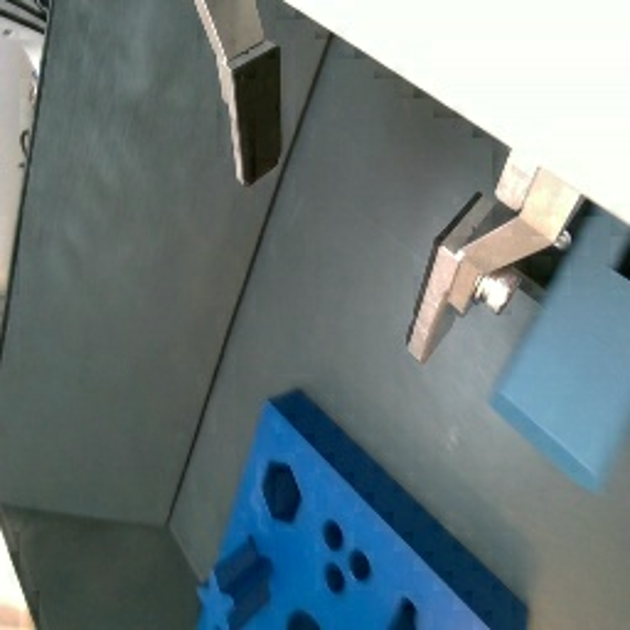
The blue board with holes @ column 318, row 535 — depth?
0.316 metres
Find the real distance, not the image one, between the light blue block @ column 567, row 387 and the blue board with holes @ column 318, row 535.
0.209 metres
